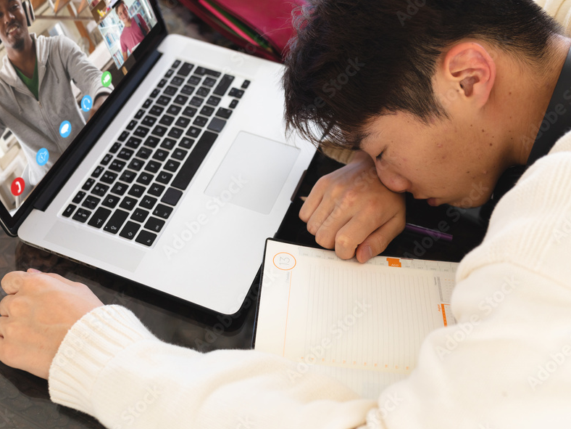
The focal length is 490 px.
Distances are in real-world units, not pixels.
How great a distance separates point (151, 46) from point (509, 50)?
2.05ft

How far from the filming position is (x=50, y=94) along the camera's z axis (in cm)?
73

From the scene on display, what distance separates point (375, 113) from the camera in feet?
2.27

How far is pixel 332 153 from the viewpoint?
84 centimetres

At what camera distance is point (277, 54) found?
0.97 m

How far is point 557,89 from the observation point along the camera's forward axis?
0.64 metres

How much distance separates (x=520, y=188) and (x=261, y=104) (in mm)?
504

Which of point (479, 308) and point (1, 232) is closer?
point (479, 308)

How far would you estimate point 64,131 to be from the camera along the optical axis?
77cm

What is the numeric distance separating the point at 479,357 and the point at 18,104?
2.18 ft

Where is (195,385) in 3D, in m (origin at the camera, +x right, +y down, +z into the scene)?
(-0.10, 0.19, 0.53)

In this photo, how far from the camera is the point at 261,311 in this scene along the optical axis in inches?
24.6

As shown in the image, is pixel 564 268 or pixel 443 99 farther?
pixel 443 99

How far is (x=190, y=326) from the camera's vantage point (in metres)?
0.67

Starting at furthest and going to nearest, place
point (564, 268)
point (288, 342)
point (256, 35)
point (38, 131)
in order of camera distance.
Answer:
point (256, 35) → point (38, 131) → point (288, 342) → point (564, 268)

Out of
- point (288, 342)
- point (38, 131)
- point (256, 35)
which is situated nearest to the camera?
point (288, 342)

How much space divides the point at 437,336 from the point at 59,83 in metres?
0.64

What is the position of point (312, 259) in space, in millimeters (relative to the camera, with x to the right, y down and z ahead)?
(38, 62, 687)

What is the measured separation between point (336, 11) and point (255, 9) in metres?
0.36

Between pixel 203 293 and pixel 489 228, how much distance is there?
37 centimetres

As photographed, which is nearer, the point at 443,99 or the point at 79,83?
the point at 443,99

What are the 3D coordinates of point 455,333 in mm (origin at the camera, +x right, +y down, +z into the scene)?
(163, 114, 478)

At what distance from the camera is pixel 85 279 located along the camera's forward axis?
71 cm
